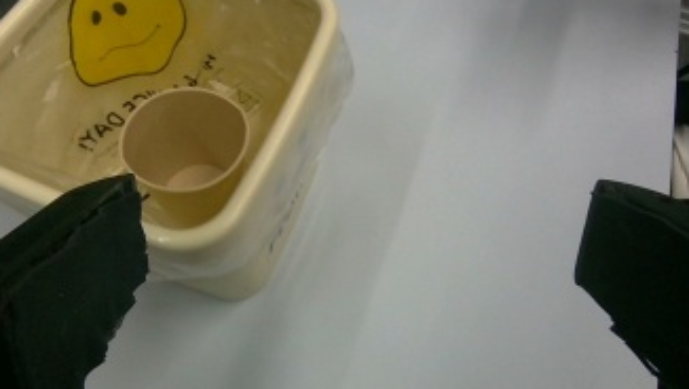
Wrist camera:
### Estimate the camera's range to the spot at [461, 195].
35.7 centimetres.

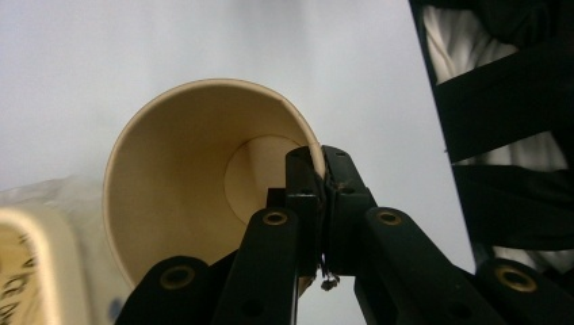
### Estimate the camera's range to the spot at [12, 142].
31.7 centimetres.

